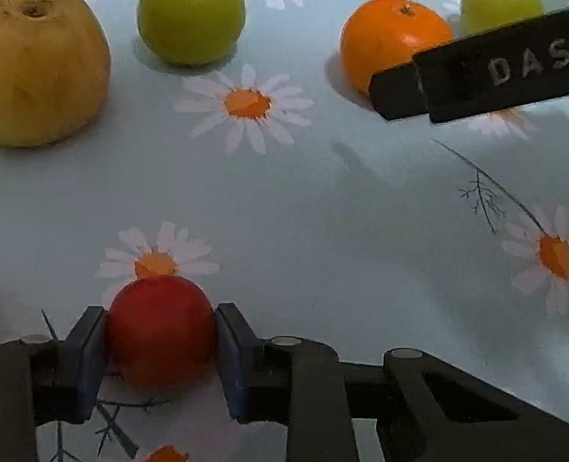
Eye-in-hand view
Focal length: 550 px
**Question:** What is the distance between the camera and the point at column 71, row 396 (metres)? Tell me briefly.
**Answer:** Close to 0.097 metres.

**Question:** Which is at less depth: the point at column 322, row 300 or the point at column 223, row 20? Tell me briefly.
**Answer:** The point at column 322, row 300 is in front.

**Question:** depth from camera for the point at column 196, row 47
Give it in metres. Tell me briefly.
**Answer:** The camera is 0.243 metres from the point at column 196, row 47.

